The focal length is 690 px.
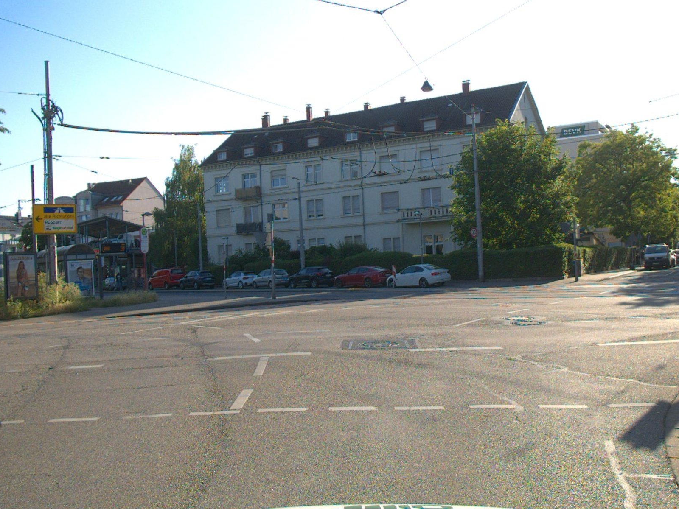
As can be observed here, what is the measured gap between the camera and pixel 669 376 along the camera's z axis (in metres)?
8.15

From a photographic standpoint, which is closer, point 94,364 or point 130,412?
point 130,412

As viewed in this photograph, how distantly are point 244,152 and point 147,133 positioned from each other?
48.3m

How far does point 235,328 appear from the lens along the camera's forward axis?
603 inches

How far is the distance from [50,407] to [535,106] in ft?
226

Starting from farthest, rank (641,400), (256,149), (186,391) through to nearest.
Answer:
(256,149), (186,391), (641,400)

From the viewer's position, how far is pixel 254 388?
8.11 meters

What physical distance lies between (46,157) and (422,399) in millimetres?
27294

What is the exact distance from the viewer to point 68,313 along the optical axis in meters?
29.8

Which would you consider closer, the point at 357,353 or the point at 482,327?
the point at 357,353

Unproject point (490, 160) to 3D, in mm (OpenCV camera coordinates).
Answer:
(10195, -6052, 45883)

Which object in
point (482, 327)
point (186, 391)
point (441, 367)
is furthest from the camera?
point (482, 327)

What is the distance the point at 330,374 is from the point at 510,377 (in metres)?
2.28

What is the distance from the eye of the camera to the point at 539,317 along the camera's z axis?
15071mm

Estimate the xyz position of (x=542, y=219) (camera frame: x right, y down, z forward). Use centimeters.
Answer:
(1372, -224, 4593)

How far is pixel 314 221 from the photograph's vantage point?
72.5m

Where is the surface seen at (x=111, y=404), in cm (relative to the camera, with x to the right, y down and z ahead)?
(-256, 161, 780)

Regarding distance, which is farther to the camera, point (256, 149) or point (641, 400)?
point (256, 149)

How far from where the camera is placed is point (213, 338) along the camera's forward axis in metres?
13.4

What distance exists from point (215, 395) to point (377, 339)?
4.99 meters

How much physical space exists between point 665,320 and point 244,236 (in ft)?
215

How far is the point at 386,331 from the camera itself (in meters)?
13.5

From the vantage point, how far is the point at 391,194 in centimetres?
6803
